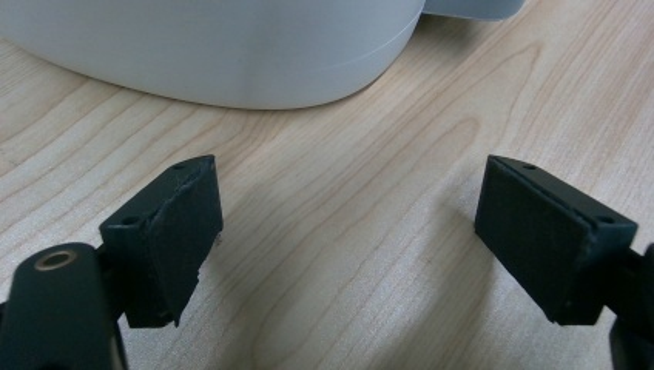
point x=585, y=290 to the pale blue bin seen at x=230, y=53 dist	10 cm
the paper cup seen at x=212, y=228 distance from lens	paper cup not visible
